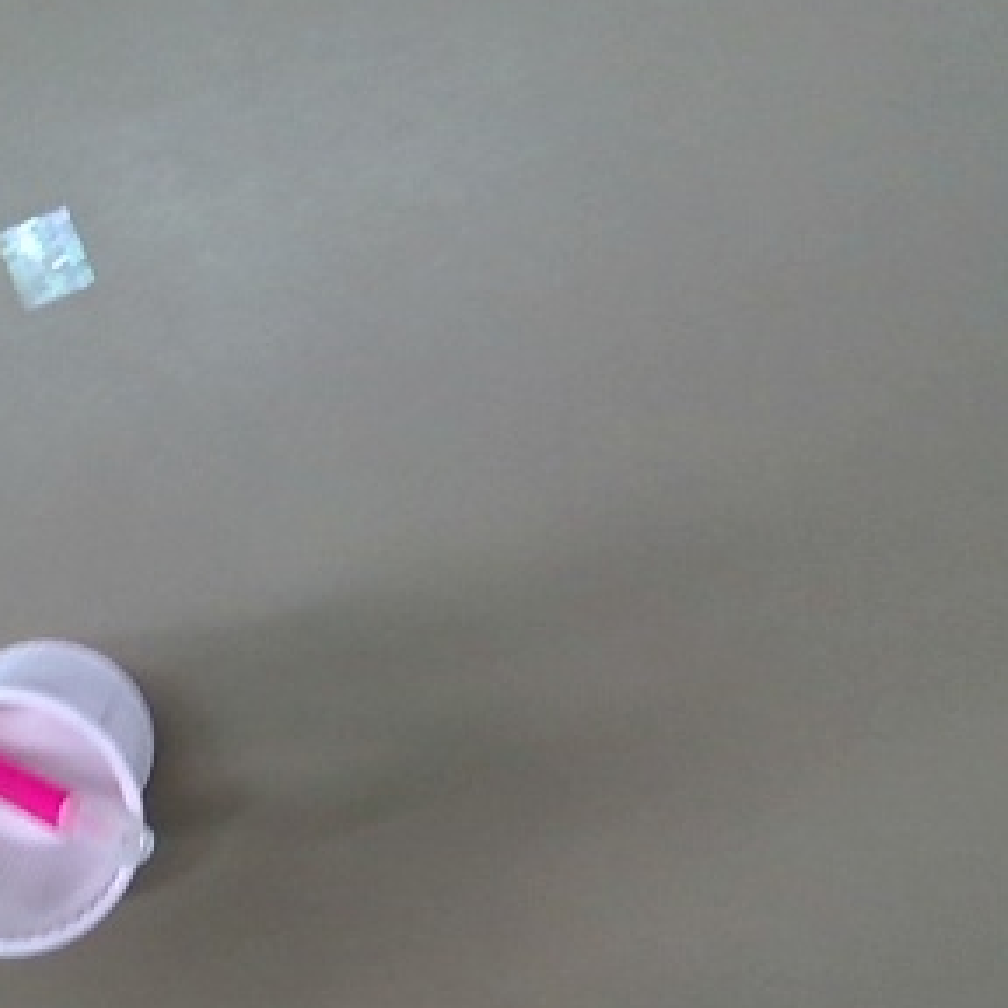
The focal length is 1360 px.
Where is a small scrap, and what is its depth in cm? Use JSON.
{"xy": [43, 257], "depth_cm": 49.5}
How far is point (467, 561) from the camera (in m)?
0.526
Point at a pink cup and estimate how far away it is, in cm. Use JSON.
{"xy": [68, 705], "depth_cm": 43.4}
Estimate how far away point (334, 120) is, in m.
0.492
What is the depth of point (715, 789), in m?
0.549
